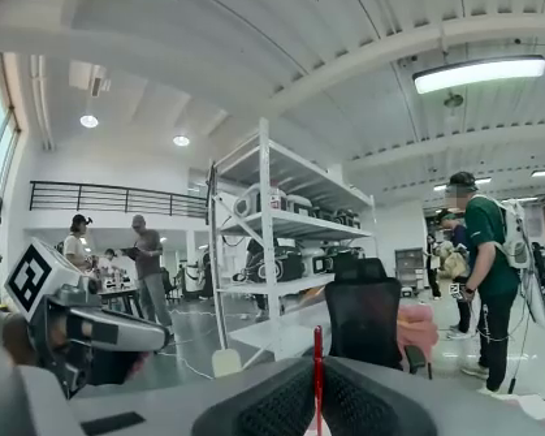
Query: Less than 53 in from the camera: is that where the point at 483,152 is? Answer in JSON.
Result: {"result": false}
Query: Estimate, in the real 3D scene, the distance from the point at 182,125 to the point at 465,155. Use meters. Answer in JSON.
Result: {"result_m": 6.853}
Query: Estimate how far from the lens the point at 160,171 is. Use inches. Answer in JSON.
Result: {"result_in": 269.0}
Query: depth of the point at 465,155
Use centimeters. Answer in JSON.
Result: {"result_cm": 258.7}
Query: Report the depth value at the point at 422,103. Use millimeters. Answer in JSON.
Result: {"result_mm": 1862}
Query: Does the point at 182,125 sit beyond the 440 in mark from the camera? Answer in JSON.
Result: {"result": false}
